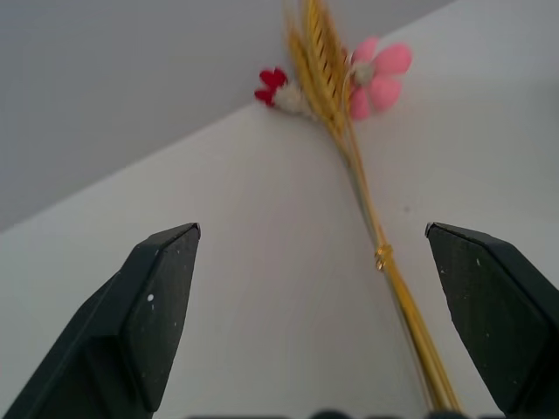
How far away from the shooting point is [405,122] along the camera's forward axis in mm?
200

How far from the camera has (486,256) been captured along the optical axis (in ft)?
0.240

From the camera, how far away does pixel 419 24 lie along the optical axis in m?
0.230

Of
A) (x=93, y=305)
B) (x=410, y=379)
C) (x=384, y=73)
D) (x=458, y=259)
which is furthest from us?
(x=384, y=73)

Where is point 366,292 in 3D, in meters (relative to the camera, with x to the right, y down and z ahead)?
(0.040, 0.038, 0.159)

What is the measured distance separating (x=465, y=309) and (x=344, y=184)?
11.3 centimetres

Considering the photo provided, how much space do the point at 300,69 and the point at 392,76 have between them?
2.07 inches

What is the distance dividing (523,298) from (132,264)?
0.077m

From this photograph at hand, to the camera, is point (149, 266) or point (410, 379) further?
point (410, 379)

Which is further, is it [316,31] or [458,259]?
[316,31]

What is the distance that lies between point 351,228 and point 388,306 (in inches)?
1.68

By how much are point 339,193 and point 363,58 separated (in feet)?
0.265

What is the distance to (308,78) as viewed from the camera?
19.9cm

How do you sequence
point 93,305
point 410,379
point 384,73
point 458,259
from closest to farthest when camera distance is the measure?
point 93,305, point 458,259, point 410,379, point 384,73

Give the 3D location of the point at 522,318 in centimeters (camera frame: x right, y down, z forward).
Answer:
(4.5, 2.0, 6.3)

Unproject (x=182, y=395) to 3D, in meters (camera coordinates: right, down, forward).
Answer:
(-0.044, 0.084, 0.156)

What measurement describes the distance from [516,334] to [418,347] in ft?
0.262

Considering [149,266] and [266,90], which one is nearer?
[149,266]

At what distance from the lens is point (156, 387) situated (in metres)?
0.070

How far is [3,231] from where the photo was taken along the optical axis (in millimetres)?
229

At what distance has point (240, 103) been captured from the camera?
0.771 ft

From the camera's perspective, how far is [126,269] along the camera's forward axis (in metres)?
0.070

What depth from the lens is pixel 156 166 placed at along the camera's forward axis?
0.747 ft
